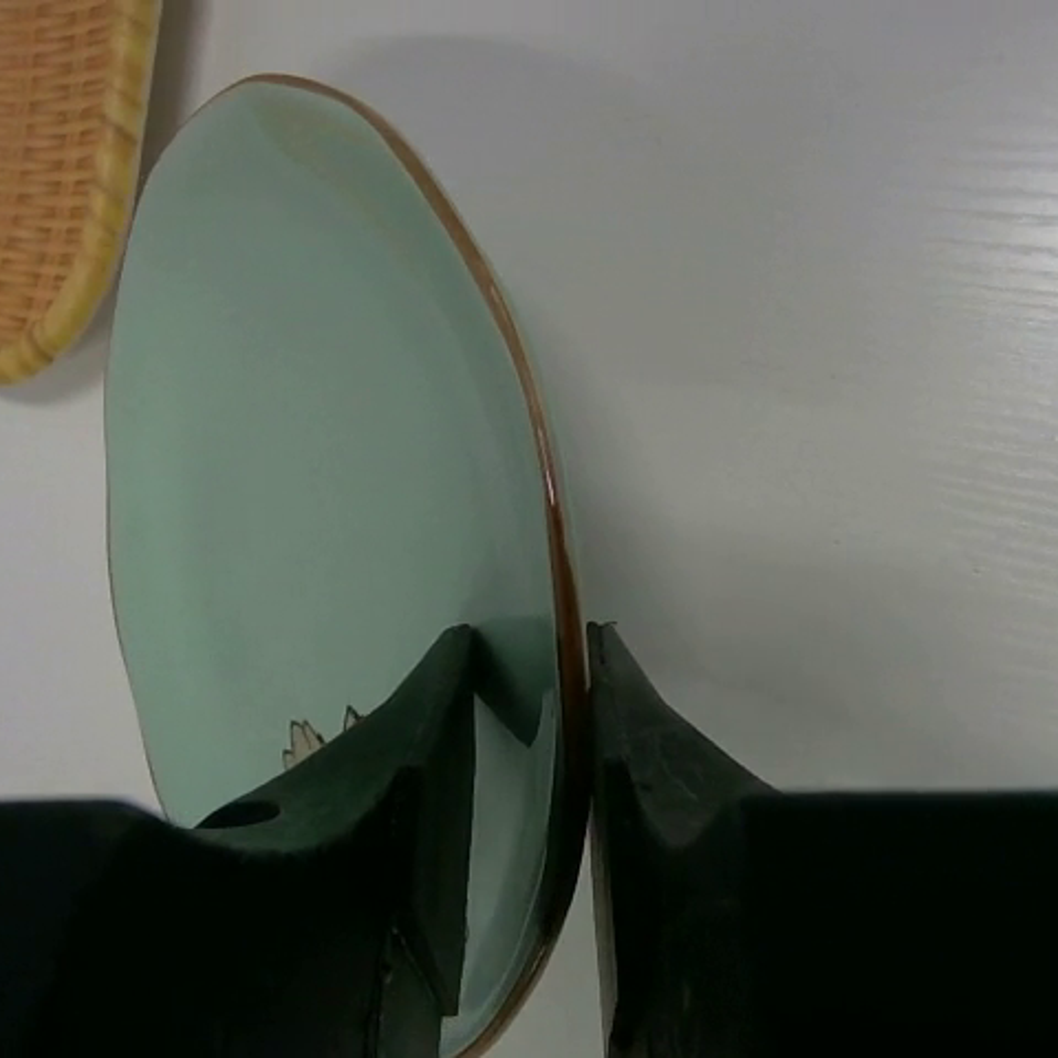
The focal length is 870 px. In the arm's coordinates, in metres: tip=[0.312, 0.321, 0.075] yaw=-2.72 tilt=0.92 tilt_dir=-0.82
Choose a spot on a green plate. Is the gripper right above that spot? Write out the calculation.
Green plate: pixel (336, 490)
Spot straight below the gripper: (538, 647)
Error right in the image ≈ -0.046 m
Error up in the image ≈ 0.028 m
Image right, in the arm's axes = (cos(yaw), sin(yaw)) = (cos(-2.72), sin(-2.72)) = (-0.912, -0.409)
Image up, in the arm's axes = (-sin(yaw), cos(yaw)) = (0.409, -0.912)
Move = error right × image right + error up × image up = -0.046 × (-0.912, -0.409) + 0.028 × (0.409, -0.912) = (0.053, -0.007) m
Target = tip + move = (0.312, 0.321) + (0.053, -0.007) = (0.365, 0.314) m
Length of the move = √(0.053² + (-0.007)²) = 0.053 m
Lined up (within 0.02 m)? 0.053 ≥ 0.02, so no
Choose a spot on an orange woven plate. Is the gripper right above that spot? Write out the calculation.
Orange woven plate: pixel (3, 109)
Spot straight below the gripper: (538, 647)
Error right in the image ≈ -0.181 m
Error up in the image ≈ 0.141 m
Image right, in the arm's axes = (cos(yaw), sin(yaw)) = (cos(-2.72), sin(-2.72)) = (-0.912, -0.409)
Image up, in the arm's axes = (-sin(yaw), cos(yaw)) = (0.409, -0.912)
Move = error right × image right + error up × image up = -0.181 × (-0.912, -0.409) + 0.141 × (0.409, -0.912) = (0.223, -0.055) m
Target = tip + move = (0.312, 0.321) + (0.223, -0.055) = (0.535, 0.266) m
Length of the move = √(0.223² + (-0.055)²) = 0.230 m
Lined up (within 0.02 m)? 0.230 ≥ 0.02, so no
